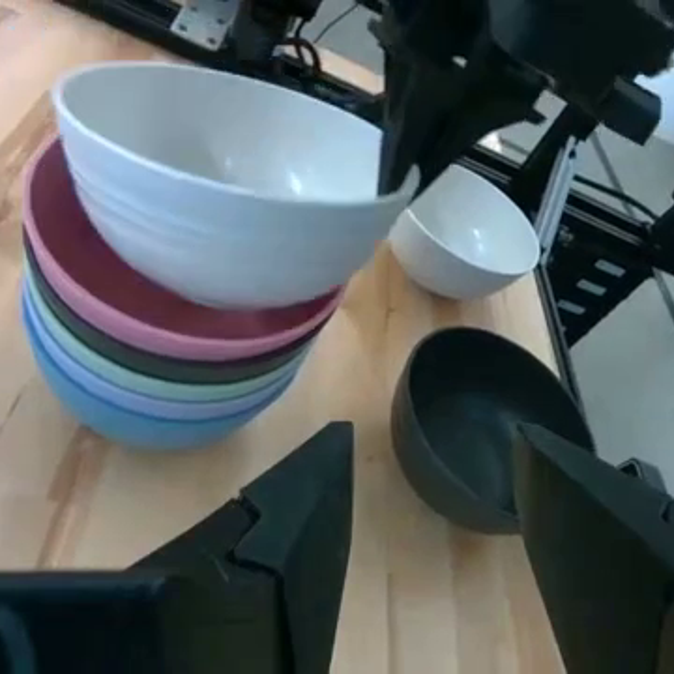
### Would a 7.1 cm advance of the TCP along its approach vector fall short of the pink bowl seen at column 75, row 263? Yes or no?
yes

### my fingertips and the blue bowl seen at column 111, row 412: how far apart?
21.5 cm

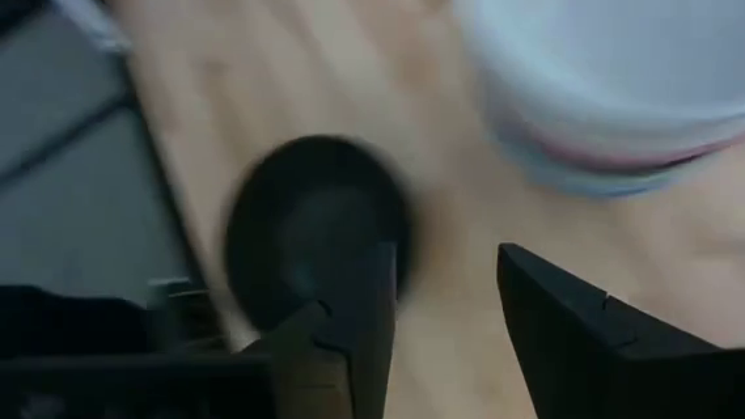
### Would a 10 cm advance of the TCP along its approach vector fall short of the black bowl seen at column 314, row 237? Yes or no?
yes

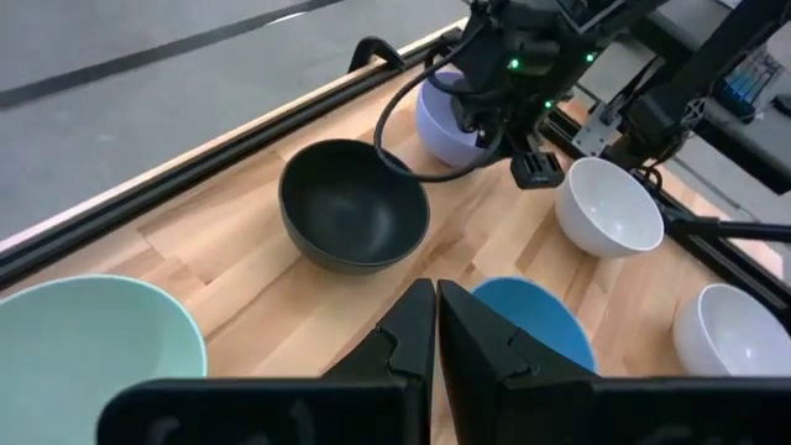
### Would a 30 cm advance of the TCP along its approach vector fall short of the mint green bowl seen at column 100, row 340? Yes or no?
no

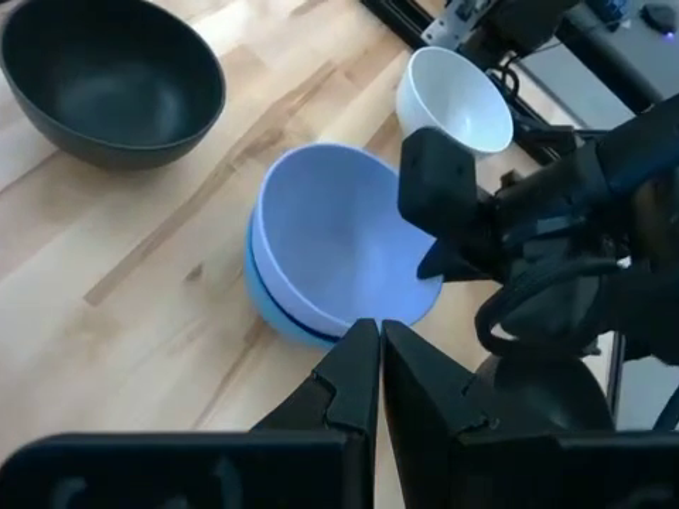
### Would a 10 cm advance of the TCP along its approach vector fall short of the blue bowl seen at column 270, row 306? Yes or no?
yes

